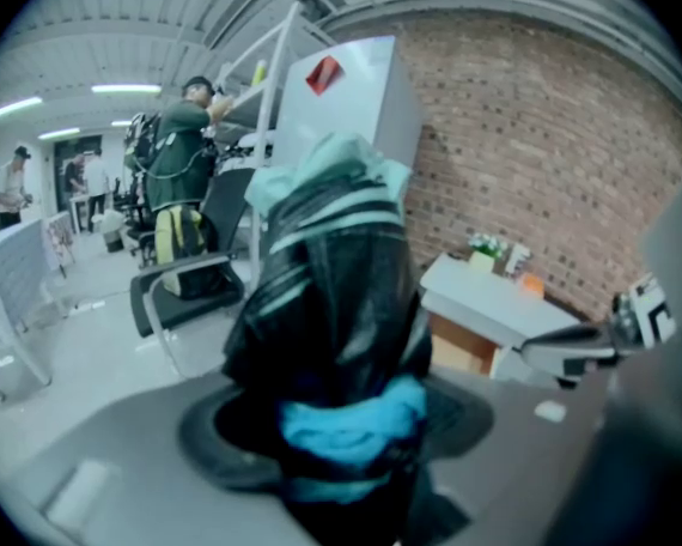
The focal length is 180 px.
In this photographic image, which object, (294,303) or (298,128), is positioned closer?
(294,303)

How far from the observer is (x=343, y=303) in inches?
3.20

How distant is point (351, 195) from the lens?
8.5 cm

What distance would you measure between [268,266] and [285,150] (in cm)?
82.9

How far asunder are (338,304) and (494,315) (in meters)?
0.523

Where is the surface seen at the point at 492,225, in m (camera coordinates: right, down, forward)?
(0.796, -0.247, 0.778)

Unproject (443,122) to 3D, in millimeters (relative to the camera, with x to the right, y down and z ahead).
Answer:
(579, -838, 760)

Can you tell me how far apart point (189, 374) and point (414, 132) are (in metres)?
1.727

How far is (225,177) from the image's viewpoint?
78.0 centimetres

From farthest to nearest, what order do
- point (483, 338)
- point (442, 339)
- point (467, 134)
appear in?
point (467, 134), point (442, 339), point (483, 338)

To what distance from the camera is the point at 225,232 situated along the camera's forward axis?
2.148ft

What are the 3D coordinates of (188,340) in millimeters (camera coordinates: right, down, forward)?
(-960, 432, 890)

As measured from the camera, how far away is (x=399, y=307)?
0.275 feet

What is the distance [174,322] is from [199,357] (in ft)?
1.572

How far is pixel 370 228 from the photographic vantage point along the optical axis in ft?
0.282

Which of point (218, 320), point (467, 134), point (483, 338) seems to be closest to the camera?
point (483, 338)

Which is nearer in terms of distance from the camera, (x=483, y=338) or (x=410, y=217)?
(x=483, y=338)

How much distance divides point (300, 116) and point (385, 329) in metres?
0.856

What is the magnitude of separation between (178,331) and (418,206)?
1.728 m

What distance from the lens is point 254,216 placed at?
2.784 ft

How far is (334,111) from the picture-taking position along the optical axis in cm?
51.2

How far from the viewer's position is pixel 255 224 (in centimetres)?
87.2

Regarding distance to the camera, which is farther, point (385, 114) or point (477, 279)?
point (477, 279)
